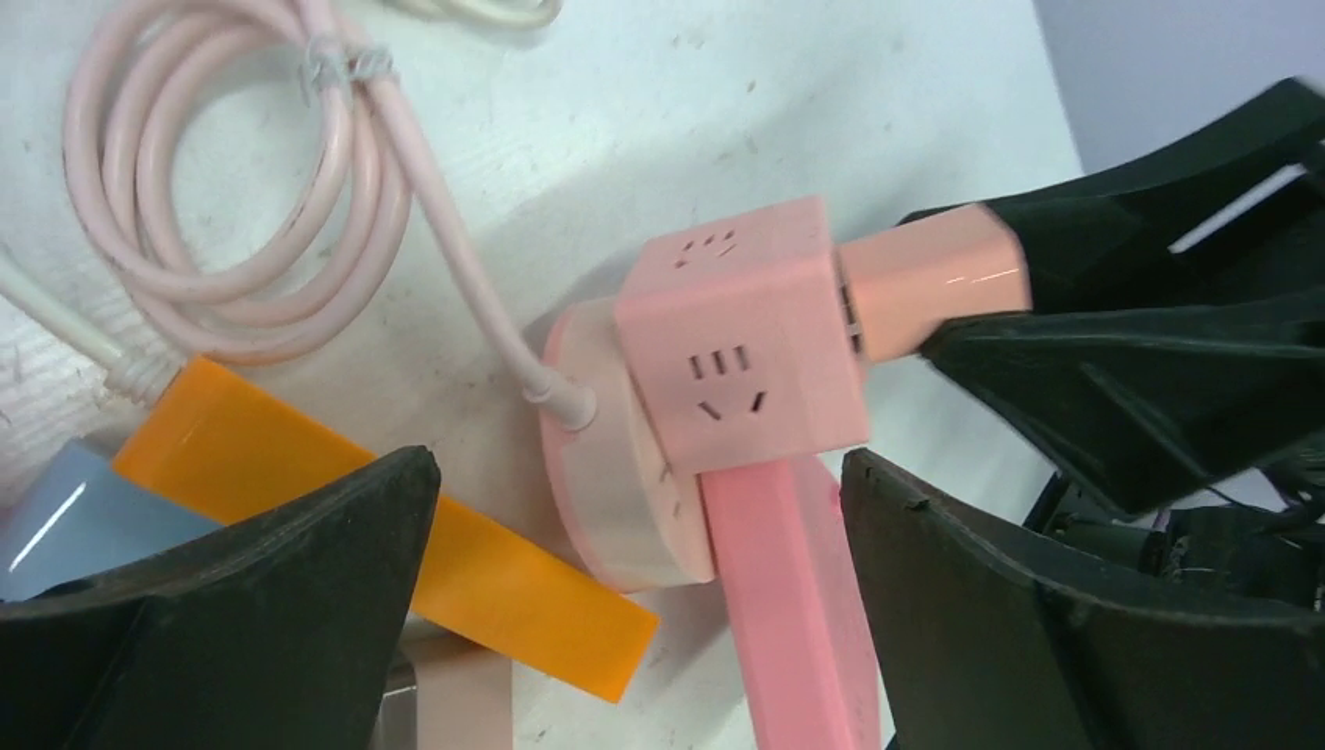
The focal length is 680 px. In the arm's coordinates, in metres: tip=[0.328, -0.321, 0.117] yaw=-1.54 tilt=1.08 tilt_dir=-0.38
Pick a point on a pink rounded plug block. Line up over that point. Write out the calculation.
Pink rounded plug block: pixel (627, 503)
Spot straight below the gripper: (542, 452)
Error right in the picture ≈ 0.019 m
Error up in the picture ≈ -0.014 m
Picture right, in the arm's axes = (cos(yaw), sin(yaw)) = (cos(-1.54), sin(-1.54)) = (0.031, -1.000)
Picture up, in the arm's axes = (-sin(yaw), cos(yaw)) = (1.000, 0.031)
Move = error right * picture right + error up * picture up = 0.019 * (0.031, -1.000) + (-0.014) * (1.000, 0.031) = (-0.013, -0.019) m
New position = tip + move = (0.328, -0.321) + (-0.013, -0.019) = (0.315, -0.340) m
Length of the move = sqrt((-0.013)^2 + (-0.019)^2) = 0.023 m
Lined up before moving (within 0.02 m)? 0.023 >= 0.02, so no
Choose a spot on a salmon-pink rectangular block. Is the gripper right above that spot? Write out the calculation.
Salmon-pink rectangular block: pixel (733, 332)
Spot straight below the gripper: (542, 452)
Error right in the picture ≈ 0.033 m
Error up in the picture ≈ 0.032 m
Picture right, in the arm's axes = (cos(yaw), sin(yaw)) = (cos(-1.54), sin(-1.54)) = (0.031, -1.000)
Picture up, in the arm's axes = (-sin(yaw), cos(yaw)) = (1.000, 0.031)
Move = error right * picture right + error up * picture up = 0.033 * (0.031, -1.000) + 0.032 * (1.000, 0.031) = (0.033, -0.032) m
New position = tip + move = (0.328, -0.321) + (0.033, -0.032) = (0.361, -0.353) m
Length of the move = sqrt(0.033^2 + (-0.032)^2) = 0.046 m
Lined up (within 0.02 m)? 0.046 >= 0.02, so no
